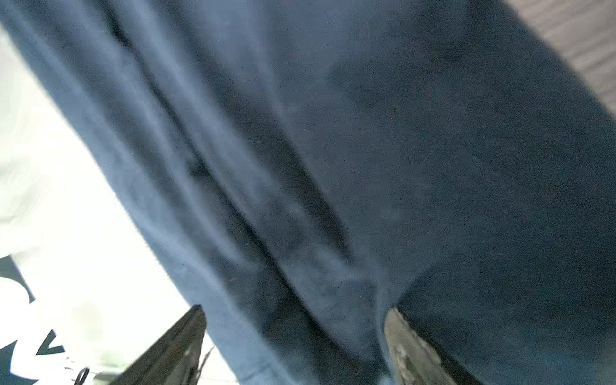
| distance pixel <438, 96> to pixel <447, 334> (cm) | 9 |
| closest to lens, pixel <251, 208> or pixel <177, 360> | pixel <177, 360> |
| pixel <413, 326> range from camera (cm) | 8 |
